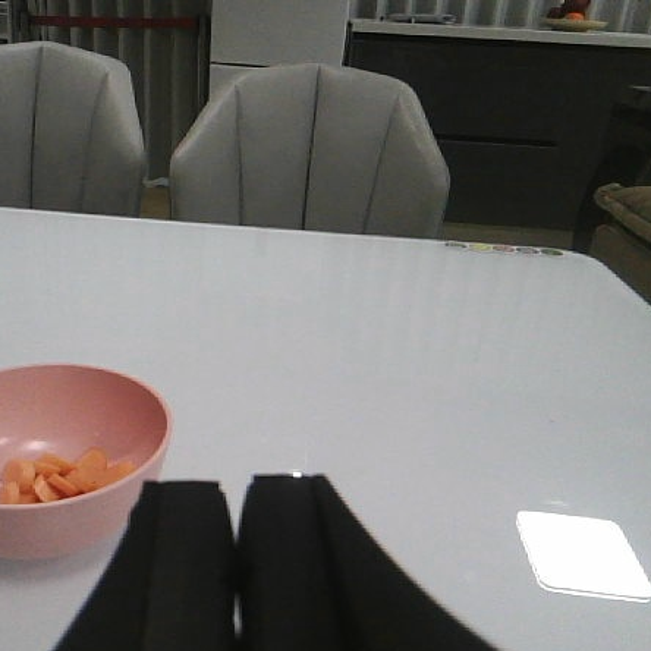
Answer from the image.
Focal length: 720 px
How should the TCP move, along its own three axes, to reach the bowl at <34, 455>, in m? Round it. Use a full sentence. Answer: The TCP reaches the bowl at <34, 455> after a tool-frame translation of 0.11 m left, 0.14 m down and 0.27 m forward.
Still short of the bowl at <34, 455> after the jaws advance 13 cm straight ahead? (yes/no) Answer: yes
